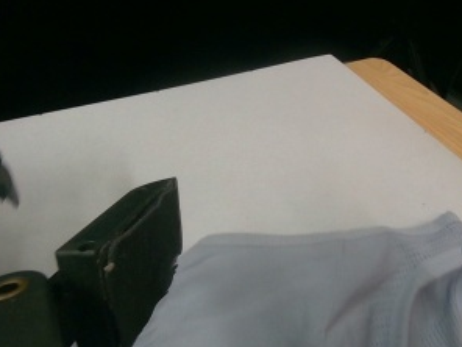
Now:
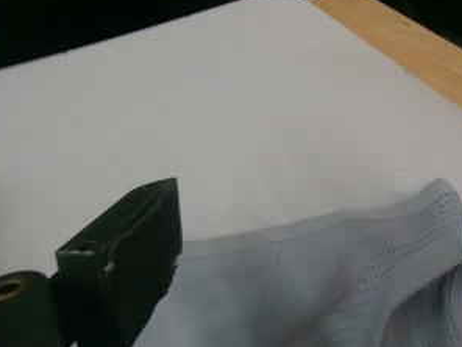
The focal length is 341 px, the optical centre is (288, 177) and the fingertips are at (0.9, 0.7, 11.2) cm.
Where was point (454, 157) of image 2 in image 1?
[460, 198]
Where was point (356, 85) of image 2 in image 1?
[385, 138]
